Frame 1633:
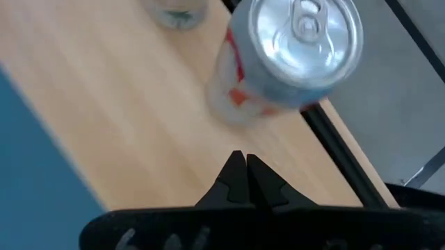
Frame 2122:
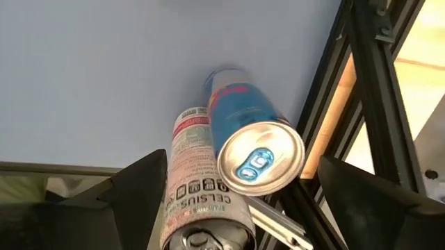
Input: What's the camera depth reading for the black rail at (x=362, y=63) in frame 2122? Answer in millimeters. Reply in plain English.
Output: Depth: 182 mm.
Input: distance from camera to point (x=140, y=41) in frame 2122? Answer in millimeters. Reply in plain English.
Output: Looks like 215 mm.
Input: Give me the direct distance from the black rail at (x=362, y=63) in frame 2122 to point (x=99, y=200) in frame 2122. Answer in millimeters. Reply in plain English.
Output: approx 201 mm
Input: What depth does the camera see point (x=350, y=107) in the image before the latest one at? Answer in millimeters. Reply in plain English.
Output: Its depth is about 1208 mm.
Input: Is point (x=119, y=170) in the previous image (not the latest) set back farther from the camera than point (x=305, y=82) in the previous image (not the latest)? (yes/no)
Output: Yes
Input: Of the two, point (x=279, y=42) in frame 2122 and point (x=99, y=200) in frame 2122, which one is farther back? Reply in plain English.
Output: My answer is point (x=279, y=42) in frame 2122.
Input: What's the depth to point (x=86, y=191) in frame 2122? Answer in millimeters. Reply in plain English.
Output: 67 mm, roughly.
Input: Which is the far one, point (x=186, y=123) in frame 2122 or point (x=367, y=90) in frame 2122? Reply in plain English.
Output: My answer is point (x=186, y=123) in frame 2122.
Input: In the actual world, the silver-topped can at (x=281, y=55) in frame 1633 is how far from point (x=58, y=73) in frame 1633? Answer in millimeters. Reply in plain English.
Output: I'd say 203 mm.
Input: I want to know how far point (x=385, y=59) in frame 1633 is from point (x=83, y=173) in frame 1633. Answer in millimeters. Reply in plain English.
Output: The distance is about 1557 mm.
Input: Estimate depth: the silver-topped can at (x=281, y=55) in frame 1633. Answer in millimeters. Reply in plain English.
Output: The camera is 100 mm from the silver-topped can at (x=281, y=55) in frame 1633.
